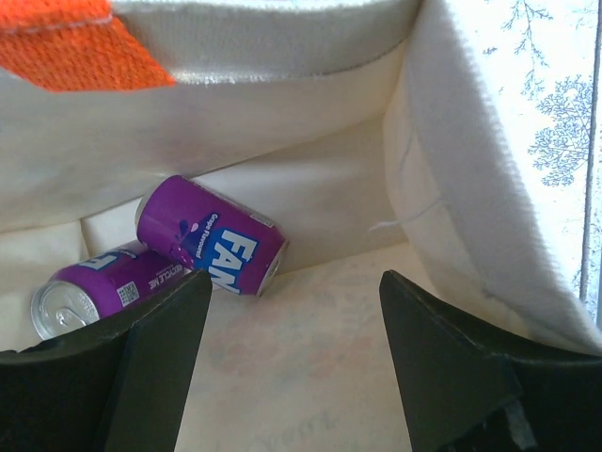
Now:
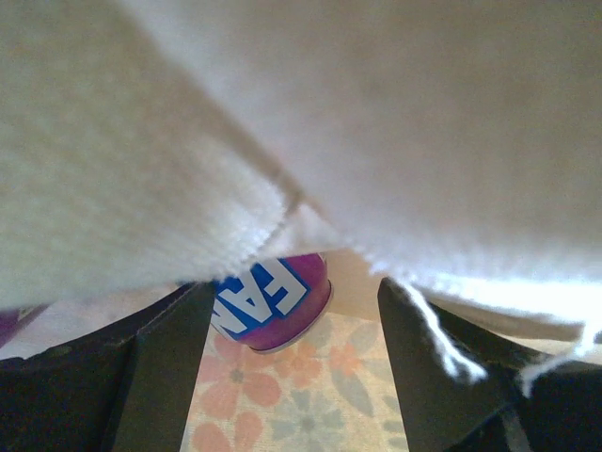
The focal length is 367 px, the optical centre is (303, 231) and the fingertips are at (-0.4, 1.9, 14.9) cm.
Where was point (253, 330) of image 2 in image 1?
[238, 276]
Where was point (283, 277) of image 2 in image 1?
[239, 240]
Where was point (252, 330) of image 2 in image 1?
[238, 277]
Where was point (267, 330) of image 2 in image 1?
[245, 273]
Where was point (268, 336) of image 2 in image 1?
[249, 278]
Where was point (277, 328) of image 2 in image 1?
[249, 269]
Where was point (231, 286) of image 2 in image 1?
[215, 256]
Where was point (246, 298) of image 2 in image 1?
[225, 259]
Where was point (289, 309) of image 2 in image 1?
[250, 256]
